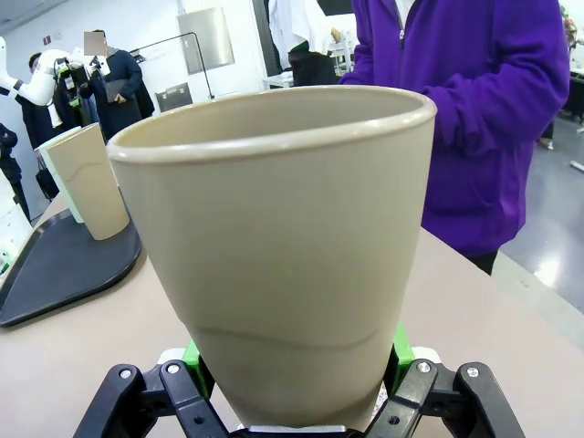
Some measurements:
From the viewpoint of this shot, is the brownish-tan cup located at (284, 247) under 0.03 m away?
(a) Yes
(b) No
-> b
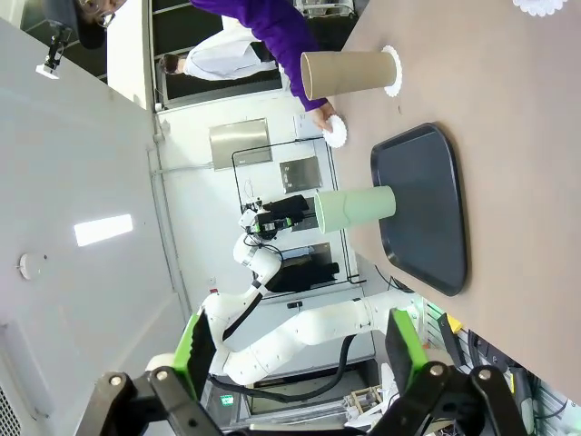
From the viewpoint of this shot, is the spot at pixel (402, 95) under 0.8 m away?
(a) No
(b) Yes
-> b
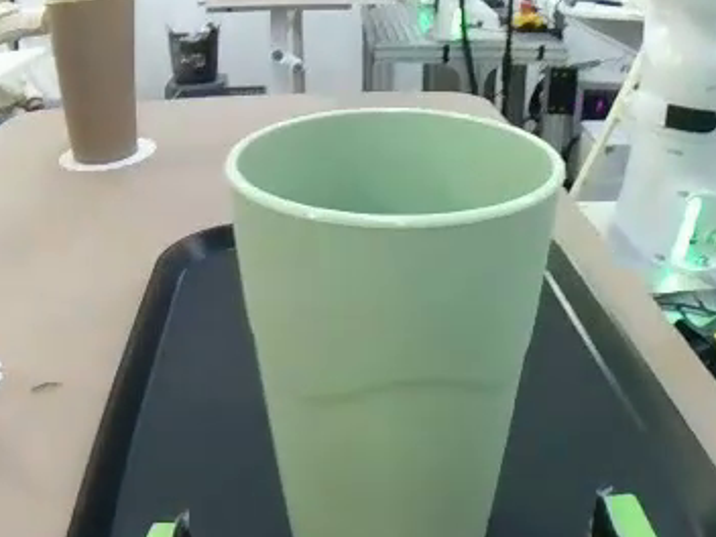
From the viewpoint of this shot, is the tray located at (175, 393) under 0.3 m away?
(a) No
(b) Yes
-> a
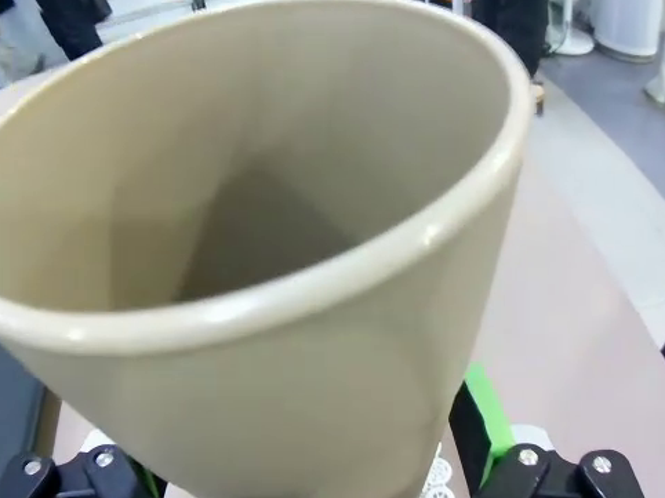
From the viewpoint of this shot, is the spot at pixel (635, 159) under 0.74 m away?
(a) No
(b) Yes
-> a
